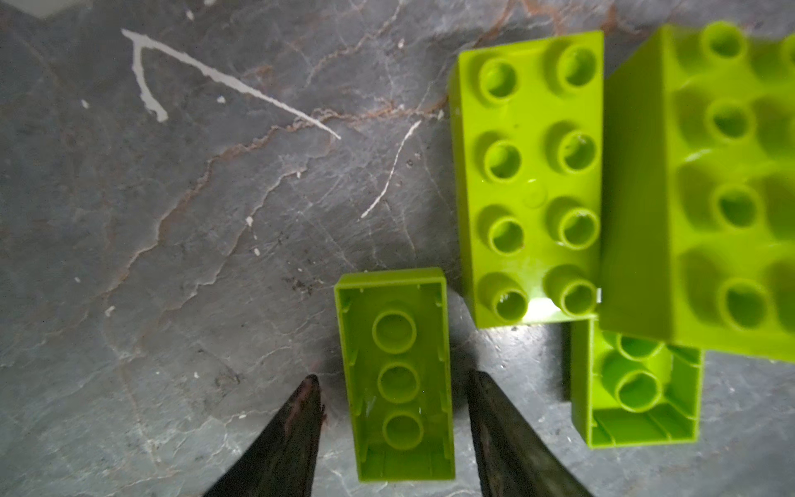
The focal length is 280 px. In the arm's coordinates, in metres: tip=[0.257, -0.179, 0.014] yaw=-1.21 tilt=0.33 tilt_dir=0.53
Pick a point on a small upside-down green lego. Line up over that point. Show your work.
Small upside-down green lego: pixel (396, 374)
Where the gripper would land: (394, 396)
Offset right in the picture ≈ 0.000 m
Offset up in the picture ≈ 0.013 m
Picture right, in the arm's axes = (cos(yaw), sin(yaw)) = (cos(-1.21), sin(-1.21)) = (0.353, -0.936)
Picture up, in the arm's axes = (-sin(yaw), cos(yaw)) = (0.936, 0.353)
Move = offset right * picture right + offset up * picture up = 0.000 * (0.353, -0.936) + 0.013 * (0.936, 0.353) = (0.012, 0.005) m
Goal = tip + move = (0.257, -0.179) + (0.012, 0.005) = (0.269, -0.174) m
Length of the move = sqrt(0.012^2 + 0.005^2) = 0.013 m
Lined up before the move (within 0.02 m)? 0.013 < 0.02, so yes
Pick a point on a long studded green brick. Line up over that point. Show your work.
Long studded green brick: pixel (531, 176)
Where the gripper would land: (394, 396)
Offset right in the picture ≈ 0.033 m
Offset up in the picture ≈ 0.068 m
Picture right, in the arm's axes = (cos(yaw), sin(yaw)) = (cos(-1.21), sin(-1.21)) = (0.353, -0.936)
Picture up, in the arm's axes = (-sin(yaw), cos(yaw)) = (0.936, 0.353)
Move = offset right * picture right + offset up * picture up = 0.033 * (0.353, -0.936) + 0.068 * (0.936, 0.353) = (0.075, -0.007) m
Goal = tip + move = (0.257, -0.179) + (0.075, -0.007) = (0.332, -0.186) m
Length of the move = sqrt(0.075^2 + (-0.007)^2) = 0.075 m
Lined up before the move (within 0.02 m)? 0.075 >= 0.02, so no
